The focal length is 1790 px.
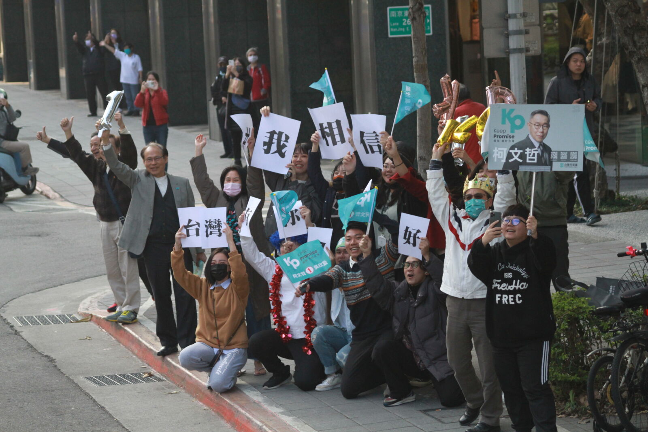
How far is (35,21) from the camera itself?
238 ft

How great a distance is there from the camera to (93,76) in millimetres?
55062

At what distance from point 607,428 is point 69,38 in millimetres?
55883

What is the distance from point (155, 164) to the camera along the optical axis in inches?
663

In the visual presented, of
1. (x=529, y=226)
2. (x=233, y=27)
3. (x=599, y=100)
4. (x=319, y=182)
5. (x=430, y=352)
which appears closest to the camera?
(x=529, y=226)

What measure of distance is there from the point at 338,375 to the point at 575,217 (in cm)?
1082

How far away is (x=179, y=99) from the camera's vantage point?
52562 millimetres

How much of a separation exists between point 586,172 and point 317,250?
1003 centimetres

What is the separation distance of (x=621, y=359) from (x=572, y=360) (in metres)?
1.29

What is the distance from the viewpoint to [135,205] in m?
16.9

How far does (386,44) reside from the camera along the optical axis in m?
34.2

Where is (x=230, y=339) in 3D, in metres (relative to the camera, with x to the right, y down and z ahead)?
(-0.79, 1.05, 15.13)

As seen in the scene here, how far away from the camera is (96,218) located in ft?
104

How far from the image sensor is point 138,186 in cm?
1703

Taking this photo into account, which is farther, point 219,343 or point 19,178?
point 19,178

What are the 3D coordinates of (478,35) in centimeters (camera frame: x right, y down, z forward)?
(318, -372, 3681)

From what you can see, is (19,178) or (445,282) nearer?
(445,282)

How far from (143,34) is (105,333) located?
40.8 meters

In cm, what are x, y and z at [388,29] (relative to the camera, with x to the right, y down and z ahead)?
(118, -342, 3291)

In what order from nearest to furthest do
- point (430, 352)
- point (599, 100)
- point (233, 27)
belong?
point (430, 352), point (599, 100), point (233, 27)

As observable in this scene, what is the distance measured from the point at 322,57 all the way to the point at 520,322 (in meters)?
30.2

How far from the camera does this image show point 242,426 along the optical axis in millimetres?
13609

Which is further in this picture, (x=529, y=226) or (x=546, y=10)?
(x=546, y=10)
